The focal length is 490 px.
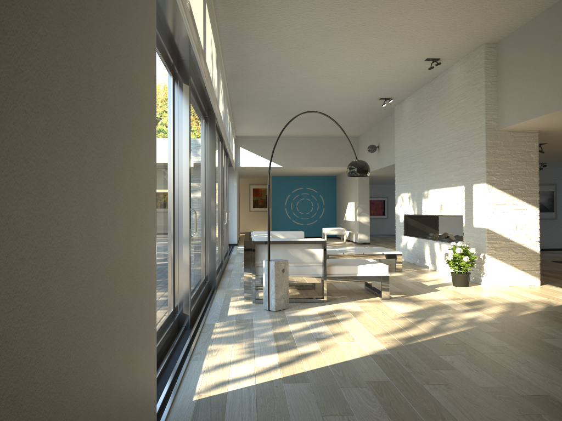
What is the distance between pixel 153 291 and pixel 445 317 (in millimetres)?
3131

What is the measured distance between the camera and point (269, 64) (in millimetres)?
6972

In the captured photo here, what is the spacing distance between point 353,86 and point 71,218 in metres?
7.58

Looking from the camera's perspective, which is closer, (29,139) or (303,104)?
(29,139)

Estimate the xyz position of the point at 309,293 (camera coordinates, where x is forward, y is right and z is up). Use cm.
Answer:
(565, 33, -103)

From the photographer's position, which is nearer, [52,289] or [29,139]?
[29,139]

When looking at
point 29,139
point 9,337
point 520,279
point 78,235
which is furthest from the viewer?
point 520,279

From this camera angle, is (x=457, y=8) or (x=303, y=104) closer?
(x=457, y=8)

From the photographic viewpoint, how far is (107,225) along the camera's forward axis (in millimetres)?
1352

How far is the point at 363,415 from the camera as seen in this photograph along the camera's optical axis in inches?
88.9

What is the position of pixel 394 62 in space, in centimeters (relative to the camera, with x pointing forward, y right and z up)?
(687, 160, 201)

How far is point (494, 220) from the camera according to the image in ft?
19.9

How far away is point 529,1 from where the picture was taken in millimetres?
4901

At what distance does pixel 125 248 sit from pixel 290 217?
15552mm

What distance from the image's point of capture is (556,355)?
3172 mm

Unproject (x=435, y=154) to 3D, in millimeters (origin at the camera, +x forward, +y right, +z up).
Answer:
(7692, 2442, 790)

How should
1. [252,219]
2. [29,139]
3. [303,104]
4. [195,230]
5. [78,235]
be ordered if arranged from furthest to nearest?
[252,219]
[303,104]
[195,230]
[78,235]
[29,139]

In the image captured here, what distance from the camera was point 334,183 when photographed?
17.2m

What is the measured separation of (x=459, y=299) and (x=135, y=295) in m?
4.33

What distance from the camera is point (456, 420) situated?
219 cm

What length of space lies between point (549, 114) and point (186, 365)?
14.6ft

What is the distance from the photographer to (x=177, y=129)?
13.2 feet

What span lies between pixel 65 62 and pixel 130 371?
3.37 feet
